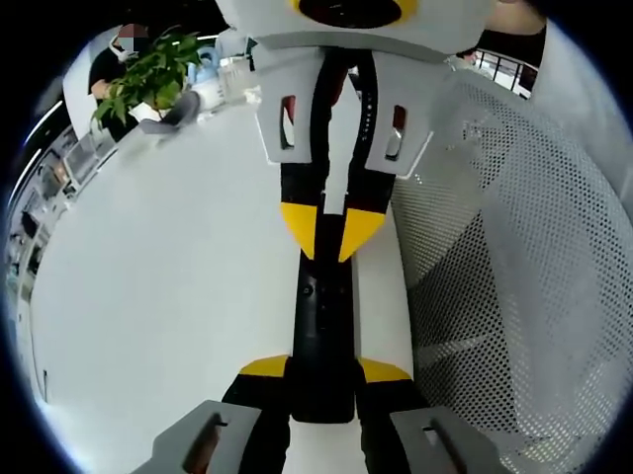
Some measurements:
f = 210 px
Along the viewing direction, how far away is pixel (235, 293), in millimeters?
Roughly 152 millimeters.
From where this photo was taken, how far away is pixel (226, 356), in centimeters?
Around 12.6 centimeters.
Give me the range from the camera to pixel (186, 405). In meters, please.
That's 0.100 meters.
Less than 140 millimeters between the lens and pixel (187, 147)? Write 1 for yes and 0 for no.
0
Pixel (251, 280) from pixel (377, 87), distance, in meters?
It's about 0.155 meters.
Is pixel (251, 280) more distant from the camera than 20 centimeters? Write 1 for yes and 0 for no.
0
